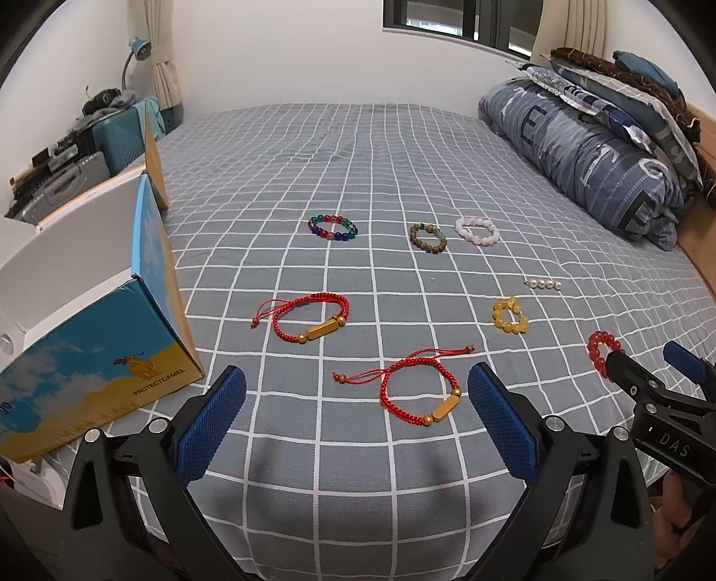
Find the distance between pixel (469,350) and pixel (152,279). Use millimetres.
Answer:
~258 mm
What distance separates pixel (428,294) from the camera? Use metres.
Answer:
~0.275 m
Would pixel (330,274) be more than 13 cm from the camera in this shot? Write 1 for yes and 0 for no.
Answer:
1
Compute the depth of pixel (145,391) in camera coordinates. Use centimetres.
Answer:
~16.3 cm
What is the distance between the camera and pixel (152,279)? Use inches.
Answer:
~5.9 in
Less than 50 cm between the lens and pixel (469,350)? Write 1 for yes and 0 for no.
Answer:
1
